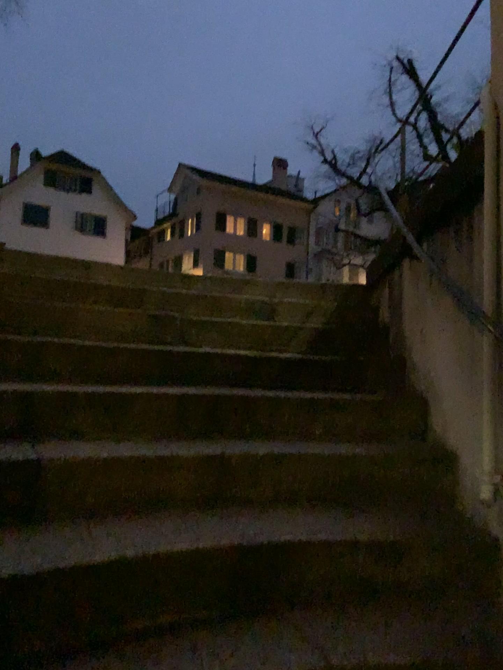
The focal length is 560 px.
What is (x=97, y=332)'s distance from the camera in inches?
99.5

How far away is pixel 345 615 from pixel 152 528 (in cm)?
57

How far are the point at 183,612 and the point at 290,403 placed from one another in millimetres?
1074

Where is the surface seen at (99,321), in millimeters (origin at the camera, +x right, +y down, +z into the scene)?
(-708, -27, 2611)

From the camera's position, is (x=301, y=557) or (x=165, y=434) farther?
(x=165, y=434)

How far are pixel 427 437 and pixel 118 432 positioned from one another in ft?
3.70

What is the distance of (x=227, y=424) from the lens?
2.12 metres

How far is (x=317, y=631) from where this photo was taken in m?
1.36

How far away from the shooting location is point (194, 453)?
5.79ft

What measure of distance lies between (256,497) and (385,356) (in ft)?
3.89

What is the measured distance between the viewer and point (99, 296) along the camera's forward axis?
2832mm

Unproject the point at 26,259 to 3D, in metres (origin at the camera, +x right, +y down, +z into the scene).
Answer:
(-1.20, -0.37, 2.98)

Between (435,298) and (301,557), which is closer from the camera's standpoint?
(301,557)

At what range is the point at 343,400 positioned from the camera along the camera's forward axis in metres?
2.36

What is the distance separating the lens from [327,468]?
6.12 ft

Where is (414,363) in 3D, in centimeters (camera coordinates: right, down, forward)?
(70, 15, 238)

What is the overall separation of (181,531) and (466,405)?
0.99 m

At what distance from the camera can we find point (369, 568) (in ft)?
5.02

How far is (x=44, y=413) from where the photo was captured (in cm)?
187

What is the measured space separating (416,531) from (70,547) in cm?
101
